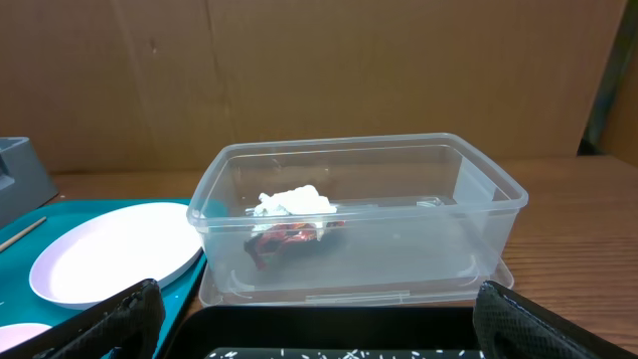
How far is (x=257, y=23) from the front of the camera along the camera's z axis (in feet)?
1.70

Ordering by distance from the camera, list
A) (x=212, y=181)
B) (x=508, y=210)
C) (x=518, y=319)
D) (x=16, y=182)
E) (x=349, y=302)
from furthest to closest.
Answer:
(x=16, y=182)
(x=212, y=181)
(x=349, y=302)
(x=508, y=210)
(x=518, y=319)

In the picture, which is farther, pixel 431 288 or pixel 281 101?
pixel 281 101

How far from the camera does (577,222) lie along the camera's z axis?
0.42 meters

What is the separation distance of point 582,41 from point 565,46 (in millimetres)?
26

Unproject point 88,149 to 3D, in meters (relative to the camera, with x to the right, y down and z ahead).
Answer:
(-0.444, -0.058, 0.619)

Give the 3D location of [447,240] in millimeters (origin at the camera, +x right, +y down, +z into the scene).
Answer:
(120, 57, 305)

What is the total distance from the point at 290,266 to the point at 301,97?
34.6 cm

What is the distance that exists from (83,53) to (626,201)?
87.4cm

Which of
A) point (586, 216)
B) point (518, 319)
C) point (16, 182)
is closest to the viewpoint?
point (518, 319)

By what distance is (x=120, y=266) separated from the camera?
0.37 metres

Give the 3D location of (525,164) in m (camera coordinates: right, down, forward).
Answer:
(0.378, -0.028, 0.594)

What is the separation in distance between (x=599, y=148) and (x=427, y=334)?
24.39 inches

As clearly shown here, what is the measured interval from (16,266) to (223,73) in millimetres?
387

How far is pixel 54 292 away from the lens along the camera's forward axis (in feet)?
1.09

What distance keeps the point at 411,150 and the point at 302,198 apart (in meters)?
0.16

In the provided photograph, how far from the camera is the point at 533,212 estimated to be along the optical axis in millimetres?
451

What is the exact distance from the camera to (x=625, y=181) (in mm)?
520

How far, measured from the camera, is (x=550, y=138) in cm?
61.0

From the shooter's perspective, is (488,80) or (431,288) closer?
(431,288)

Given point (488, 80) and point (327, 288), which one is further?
point (488, 80)

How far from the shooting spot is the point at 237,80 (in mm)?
560

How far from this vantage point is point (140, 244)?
0.41 metres
